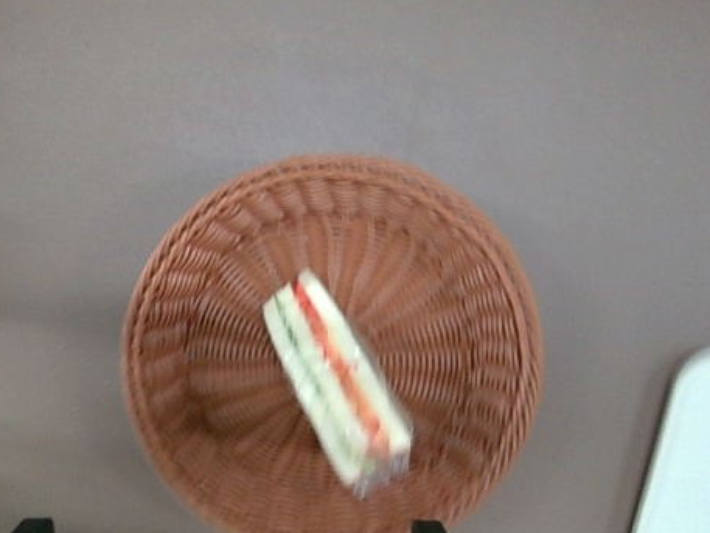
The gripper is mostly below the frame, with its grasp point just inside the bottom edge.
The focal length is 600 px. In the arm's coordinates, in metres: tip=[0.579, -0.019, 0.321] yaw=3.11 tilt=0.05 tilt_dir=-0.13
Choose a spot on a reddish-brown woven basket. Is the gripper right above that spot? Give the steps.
Reddish-brown woven basket: at (421, 272)
Where the gripper would land: (282, 353)
Error right in the image ~ 0.102 m
Error up in the image ~ 0.051 m
Image right, in the arm's axes = (cos(yaw), sin(yaw)) = (cos(3.11), sin(3.11)) = (-1.000, 0.032)
Image up, in the arm's axes = (-sin(yaw), cos(yaw)) = (-0.032, -1.000)
Move = error right * image right + error up * image up = 0.102 * (-1.000, 0.032) + 0.051 * (-0.032, -1.000) = (-0.104, -0.048) m
Target = tip + move = (0.579, -0.019) + (-0.104, -0.048) = (0.475, -0.067) m
Length of the move = sqrt((-0.104)**2 + (-0.048)**2) = 0.115 m
Lined up (within 0.02 m)? 0.115 >= 0.02, so no
